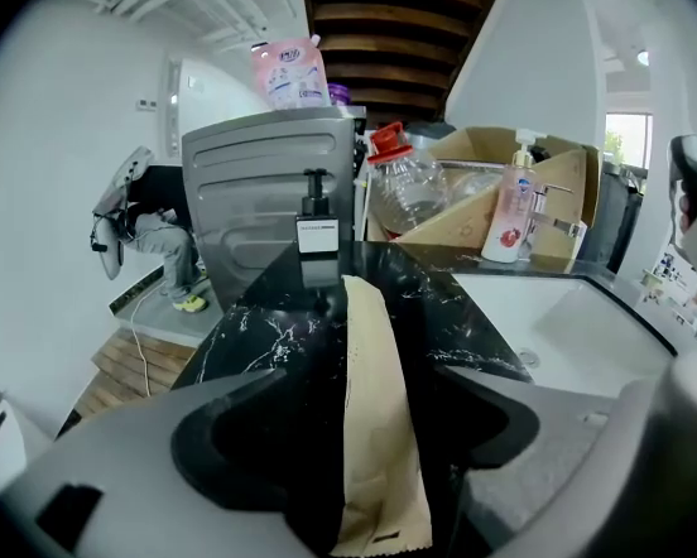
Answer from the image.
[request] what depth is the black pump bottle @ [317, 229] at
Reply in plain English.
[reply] 300 mm from the camera.
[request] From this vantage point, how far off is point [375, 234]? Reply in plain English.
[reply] I'd say 496 mm.
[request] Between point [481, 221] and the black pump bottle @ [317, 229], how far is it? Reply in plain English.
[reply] About 352 mm.
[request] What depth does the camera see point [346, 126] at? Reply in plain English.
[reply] Close to 381 mm.
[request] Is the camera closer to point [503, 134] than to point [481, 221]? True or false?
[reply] False
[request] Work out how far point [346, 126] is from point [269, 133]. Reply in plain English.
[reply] Around 191 mm, point to point.
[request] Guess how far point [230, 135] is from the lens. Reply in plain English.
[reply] About 393 mm from the camera.
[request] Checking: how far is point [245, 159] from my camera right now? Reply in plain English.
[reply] 425 mm.
